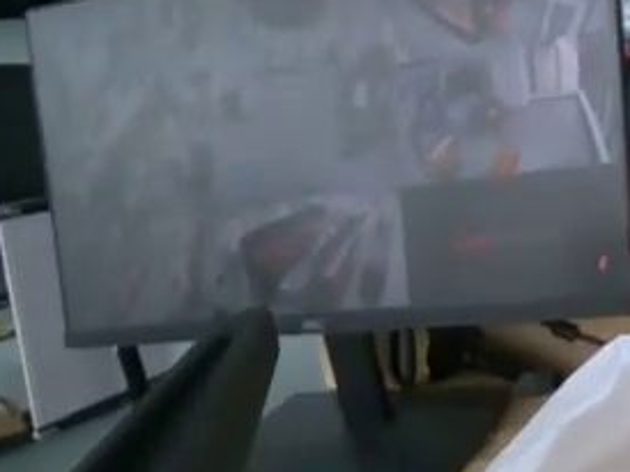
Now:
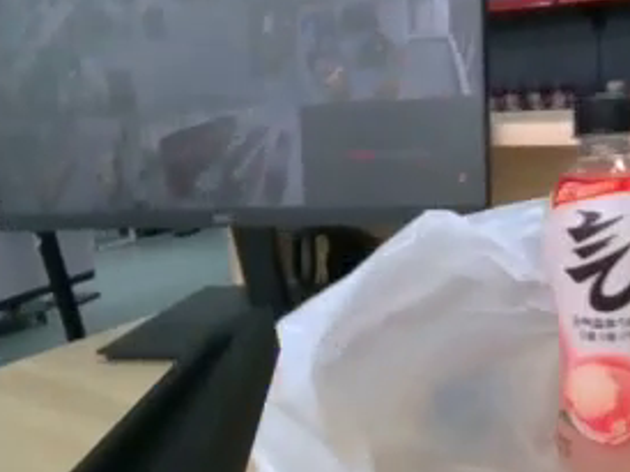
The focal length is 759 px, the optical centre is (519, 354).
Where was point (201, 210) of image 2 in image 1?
[288, 316]
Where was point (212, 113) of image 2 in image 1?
[299, 204]
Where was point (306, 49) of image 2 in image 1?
[407, 122]
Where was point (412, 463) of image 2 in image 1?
out of view
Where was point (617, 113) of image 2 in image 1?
out of view
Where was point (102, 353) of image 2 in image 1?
out of view
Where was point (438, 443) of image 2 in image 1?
out of view
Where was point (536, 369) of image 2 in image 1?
out of view
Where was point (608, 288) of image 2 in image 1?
out of view
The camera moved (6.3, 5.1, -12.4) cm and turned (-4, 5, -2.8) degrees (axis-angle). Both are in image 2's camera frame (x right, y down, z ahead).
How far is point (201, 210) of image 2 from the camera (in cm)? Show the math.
Same point in image 1: (288, 316)
Lens distortion: small
Corrected for the turn = (288, 316) rotated by (4, -5, 2.8) degrees = (215, 247)
Disparity in y = 247 - 210 = 37 px
Pixels from centre = 247 - 354 = -107 px
Depth = (focal length * move down - pixels from centre * move ahead) / disparity = (759 * 5.1 - (-107) * (-12.4)) / 37 = (3870.9 - 1326.8) / 37 = 2544.1 / 37 = 68.8 cm
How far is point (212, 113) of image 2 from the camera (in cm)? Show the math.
Same point in image 1: (299, 204)
Lens distortion: small
Corrected for the turn = (299, 204) rotated by (4, -5, 2.8) degrees = (230, 130)
Disparity in x = 230 - 212 = 18 px
Pixels from centre = 230 - 519 = -289 px
Depth = (focal length * move right - pixels from centre * move ahead) / disparity = (759 * 6.3 - (-289) * (-12.4)) / 18 = (4781.7 - 3583.6) / 18 = 1198.1 / 18 = 66.6 cm
